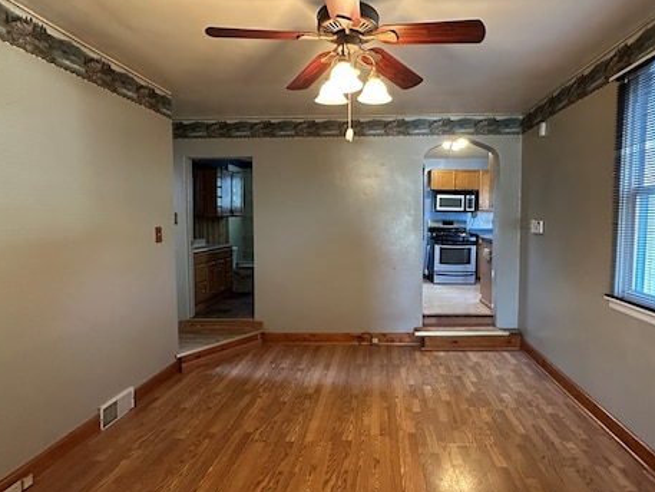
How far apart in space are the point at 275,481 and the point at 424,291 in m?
4.48

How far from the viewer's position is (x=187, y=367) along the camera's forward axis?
12.1ft

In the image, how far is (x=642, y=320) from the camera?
197 cm

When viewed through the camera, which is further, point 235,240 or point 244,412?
point 235,240

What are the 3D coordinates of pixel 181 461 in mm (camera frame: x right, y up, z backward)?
(-805, -1210, -2324)

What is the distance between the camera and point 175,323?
3.66m

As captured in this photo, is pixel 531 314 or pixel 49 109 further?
pixel 531 314

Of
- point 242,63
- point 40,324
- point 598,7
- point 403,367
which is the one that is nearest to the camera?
point 598,7

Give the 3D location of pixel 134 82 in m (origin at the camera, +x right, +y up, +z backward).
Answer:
(-1.42, 1.22, -3.03)

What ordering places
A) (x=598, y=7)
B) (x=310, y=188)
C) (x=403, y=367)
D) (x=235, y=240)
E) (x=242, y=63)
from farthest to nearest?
(x=235, y=240) → (x=310, y=188) → (x=403, y=367) → (x=242, y=63) → (x=598, y=7)

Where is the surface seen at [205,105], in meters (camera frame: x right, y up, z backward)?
(-1.15, 1.36, -3.84)

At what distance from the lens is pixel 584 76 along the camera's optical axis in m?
2.57

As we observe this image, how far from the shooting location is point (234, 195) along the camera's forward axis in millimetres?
6360

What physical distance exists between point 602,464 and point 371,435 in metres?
1.32

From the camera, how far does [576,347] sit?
2731mm

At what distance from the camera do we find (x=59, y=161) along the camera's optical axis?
238 centimetres

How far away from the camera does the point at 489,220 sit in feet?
22.7

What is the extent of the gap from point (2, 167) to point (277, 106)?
229 cm

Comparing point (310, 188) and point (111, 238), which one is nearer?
point (111, 238)

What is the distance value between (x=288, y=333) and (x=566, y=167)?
10.5 ft

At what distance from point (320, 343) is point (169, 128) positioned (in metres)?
2.60

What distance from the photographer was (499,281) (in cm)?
404

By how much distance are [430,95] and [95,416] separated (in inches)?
136
